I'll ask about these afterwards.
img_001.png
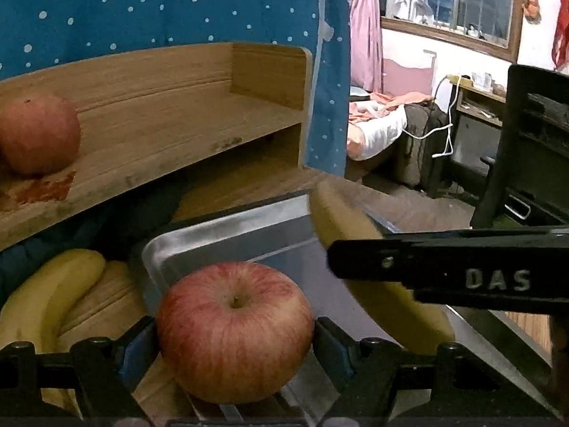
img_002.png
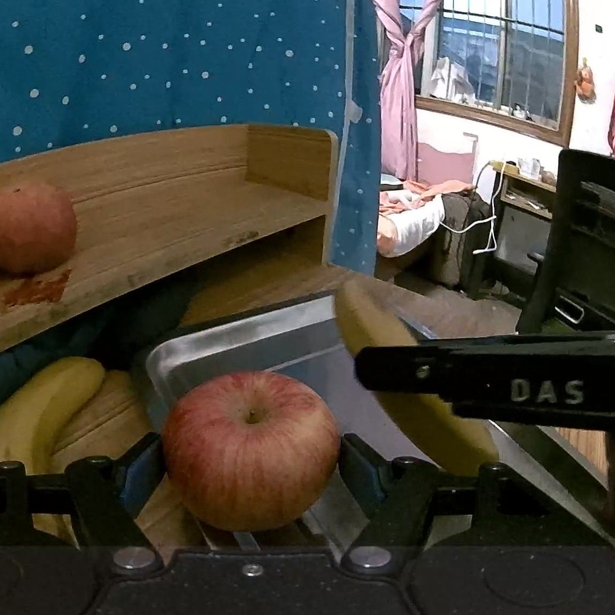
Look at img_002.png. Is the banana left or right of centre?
Right
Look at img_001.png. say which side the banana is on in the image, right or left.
Right
